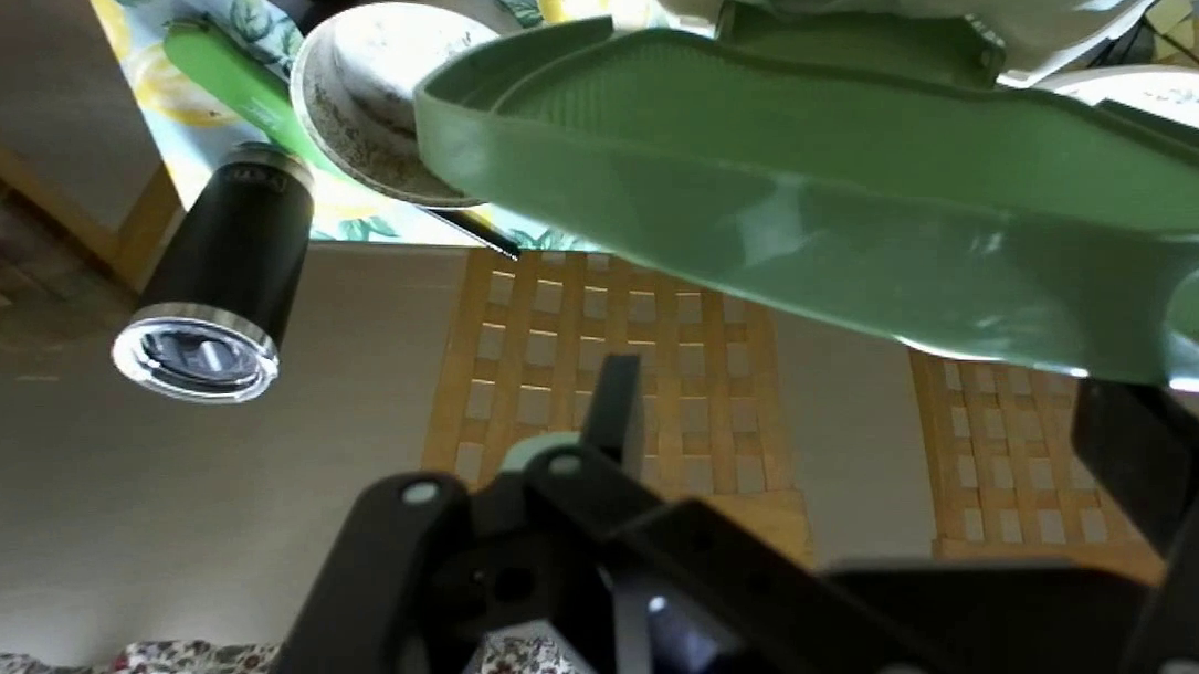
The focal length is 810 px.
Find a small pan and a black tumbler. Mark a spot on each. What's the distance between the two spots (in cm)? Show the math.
Small pan: at (365, 88), depth: about 58.0 cm
Black tumbler: at (232, 254), depth: about 55.1 cm
Difference across the image: about 14.3 cm
Depth difference = 58.0 - 55.1 = 2.9 cm
Straight-line distance = sqrt(difference across the image^2 + depth difference^2) = sqrt(14.3^2 + 2.9^2) = 14.6 cm
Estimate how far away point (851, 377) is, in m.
1.482
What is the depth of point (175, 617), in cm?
122.2
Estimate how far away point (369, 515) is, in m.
0.102
